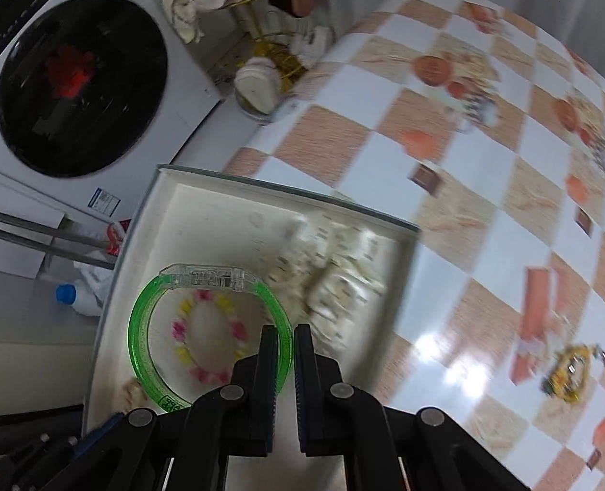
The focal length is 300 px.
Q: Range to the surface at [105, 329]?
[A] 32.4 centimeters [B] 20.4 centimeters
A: [B] 20.4 centimeters
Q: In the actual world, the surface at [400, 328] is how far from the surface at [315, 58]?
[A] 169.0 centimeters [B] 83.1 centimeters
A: [B] 83.1 centimeters
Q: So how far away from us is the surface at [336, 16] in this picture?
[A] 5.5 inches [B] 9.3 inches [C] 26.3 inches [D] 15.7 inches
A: [C] 26.3 inches
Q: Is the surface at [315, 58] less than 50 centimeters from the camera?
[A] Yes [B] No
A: [B] No
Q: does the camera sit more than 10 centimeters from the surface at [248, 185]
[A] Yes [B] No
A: [A] Yes
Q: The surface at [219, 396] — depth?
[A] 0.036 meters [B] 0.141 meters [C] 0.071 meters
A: [C] 0.071 meters
